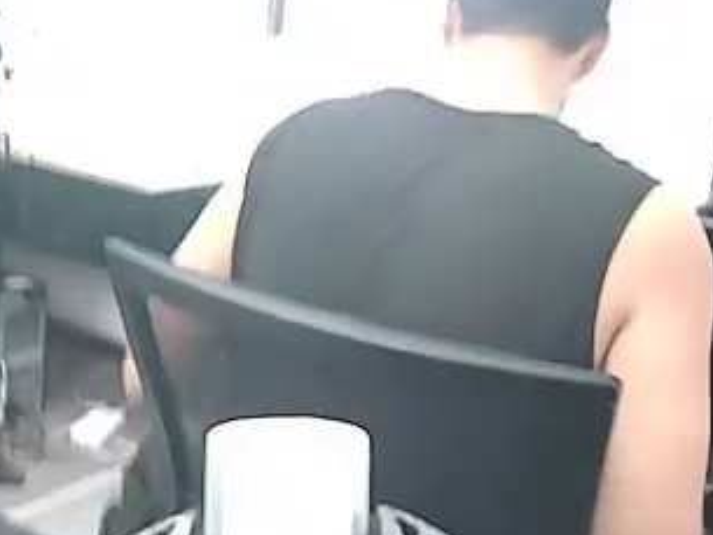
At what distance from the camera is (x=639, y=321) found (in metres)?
0.792

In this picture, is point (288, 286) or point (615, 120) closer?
point (288, 286)

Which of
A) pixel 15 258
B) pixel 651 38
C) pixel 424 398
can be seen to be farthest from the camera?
pixel 15 258

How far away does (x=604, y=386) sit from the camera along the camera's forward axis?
76.8 cm

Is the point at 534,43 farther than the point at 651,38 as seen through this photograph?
No

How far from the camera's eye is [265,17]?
264.0cm

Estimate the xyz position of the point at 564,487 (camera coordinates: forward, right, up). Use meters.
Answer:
(0.795, 0.157, -0.166)

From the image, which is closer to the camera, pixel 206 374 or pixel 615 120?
pixel 206 374

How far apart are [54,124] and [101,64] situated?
0.228m

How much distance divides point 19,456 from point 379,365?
1833mm

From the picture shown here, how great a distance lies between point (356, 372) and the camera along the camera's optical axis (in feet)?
2.558

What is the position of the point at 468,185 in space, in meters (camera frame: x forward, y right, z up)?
(0.830, 0.087, 0.063)

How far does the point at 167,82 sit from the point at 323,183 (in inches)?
80.27

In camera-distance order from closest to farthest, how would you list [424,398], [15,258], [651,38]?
[424,398]
[651,38]
[15,258]

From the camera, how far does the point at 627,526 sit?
31.34 inches

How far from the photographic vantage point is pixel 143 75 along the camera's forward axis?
2.876m

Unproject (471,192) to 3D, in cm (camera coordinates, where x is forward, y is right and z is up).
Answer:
(82.7, 8.8, 5.7)

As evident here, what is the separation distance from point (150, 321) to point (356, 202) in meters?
0.201

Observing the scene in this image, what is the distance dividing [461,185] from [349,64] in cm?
173.0

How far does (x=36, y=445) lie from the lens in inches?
95.96

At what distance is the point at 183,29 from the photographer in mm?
2793

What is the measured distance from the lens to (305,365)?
79.9 cm

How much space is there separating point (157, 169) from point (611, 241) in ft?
5.919
